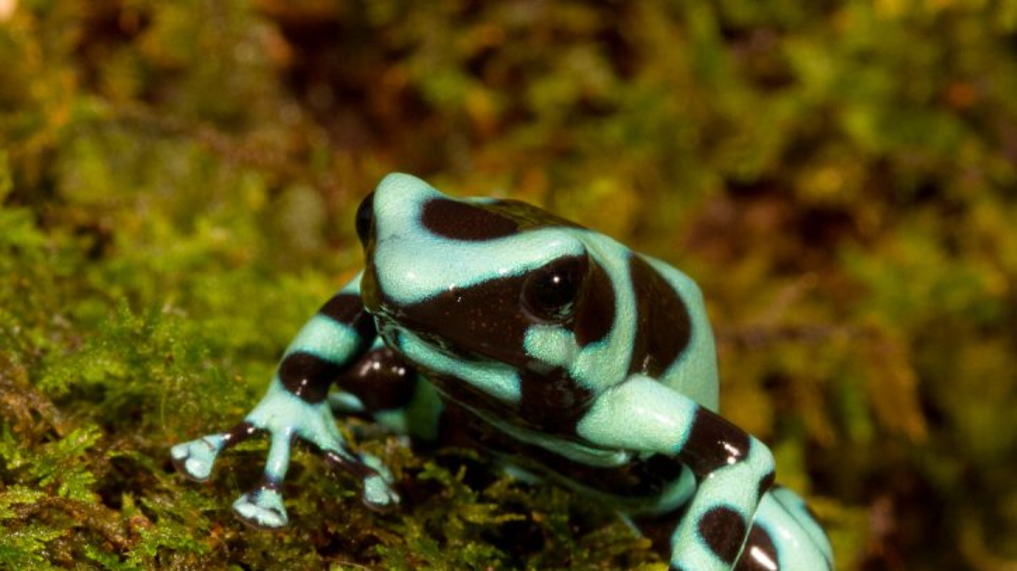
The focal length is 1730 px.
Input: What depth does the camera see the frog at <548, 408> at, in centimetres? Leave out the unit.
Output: 7.8
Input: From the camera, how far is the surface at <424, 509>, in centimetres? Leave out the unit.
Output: 8.7
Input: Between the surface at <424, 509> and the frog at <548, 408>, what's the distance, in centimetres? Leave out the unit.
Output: 1.1
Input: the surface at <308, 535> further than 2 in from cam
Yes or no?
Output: yes
